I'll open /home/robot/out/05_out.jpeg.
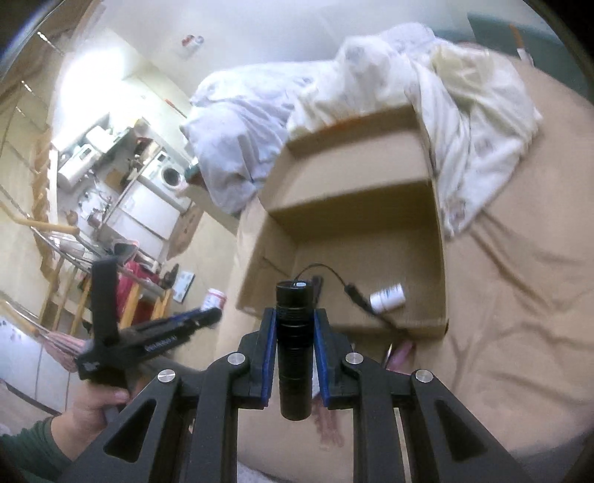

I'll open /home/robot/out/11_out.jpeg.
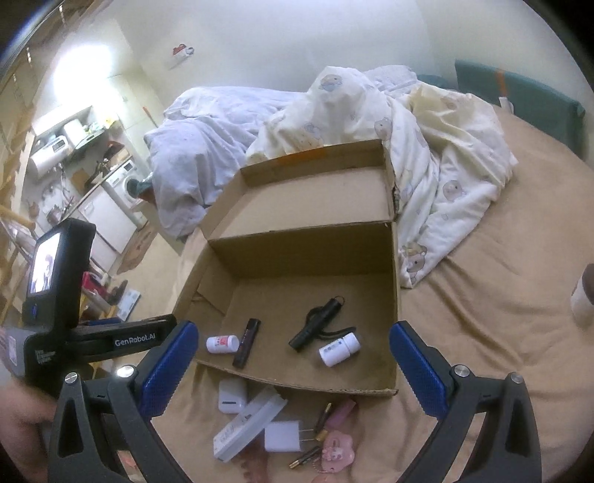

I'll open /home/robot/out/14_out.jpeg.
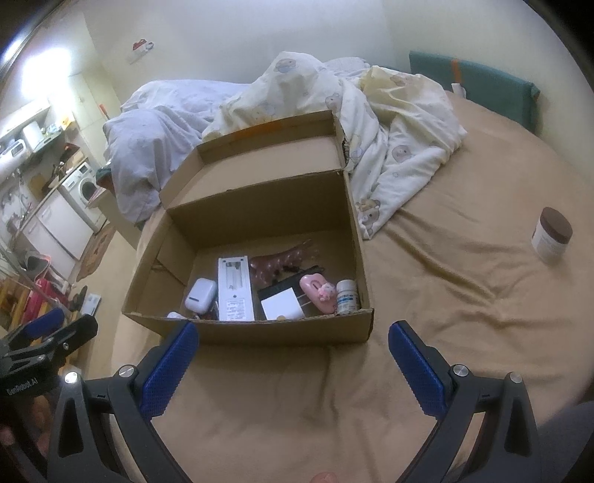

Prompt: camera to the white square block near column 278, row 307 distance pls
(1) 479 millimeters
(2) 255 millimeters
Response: 2

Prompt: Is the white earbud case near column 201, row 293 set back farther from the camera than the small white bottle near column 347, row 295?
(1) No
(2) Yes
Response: 2

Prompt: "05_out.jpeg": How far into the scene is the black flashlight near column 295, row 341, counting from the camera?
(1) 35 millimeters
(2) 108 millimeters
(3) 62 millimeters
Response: 2

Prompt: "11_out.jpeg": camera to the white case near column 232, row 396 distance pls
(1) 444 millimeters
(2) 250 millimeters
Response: 2

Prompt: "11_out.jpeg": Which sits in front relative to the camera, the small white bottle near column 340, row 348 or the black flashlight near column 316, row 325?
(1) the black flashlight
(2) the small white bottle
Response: 2

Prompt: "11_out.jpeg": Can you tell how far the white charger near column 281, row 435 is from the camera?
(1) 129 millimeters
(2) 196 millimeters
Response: 2

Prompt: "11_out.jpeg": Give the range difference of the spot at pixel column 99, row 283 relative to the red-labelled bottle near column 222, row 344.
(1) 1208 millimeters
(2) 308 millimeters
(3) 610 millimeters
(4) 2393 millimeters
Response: 1

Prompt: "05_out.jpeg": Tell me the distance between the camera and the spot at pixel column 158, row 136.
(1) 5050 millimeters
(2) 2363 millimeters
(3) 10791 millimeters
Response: 2

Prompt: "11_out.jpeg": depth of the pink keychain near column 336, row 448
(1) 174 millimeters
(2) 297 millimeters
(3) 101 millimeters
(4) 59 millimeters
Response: 1

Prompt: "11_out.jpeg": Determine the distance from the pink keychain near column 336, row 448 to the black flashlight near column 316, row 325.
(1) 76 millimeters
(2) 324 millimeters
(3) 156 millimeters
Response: 3

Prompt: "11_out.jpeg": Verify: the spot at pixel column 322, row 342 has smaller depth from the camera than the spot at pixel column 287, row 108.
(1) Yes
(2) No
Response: 1

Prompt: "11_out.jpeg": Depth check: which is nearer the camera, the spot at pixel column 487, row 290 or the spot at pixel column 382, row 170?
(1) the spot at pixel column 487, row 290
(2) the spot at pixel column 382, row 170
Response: 1

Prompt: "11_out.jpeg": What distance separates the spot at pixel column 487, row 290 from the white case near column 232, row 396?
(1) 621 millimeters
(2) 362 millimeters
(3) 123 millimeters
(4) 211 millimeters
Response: 2

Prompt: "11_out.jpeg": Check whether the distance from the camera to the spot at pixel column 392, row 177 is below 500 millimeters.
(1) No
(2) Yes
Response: 2

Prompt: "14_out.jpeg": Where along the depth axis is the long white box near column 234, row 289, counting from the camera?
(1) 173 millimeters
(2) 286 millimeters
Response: 2

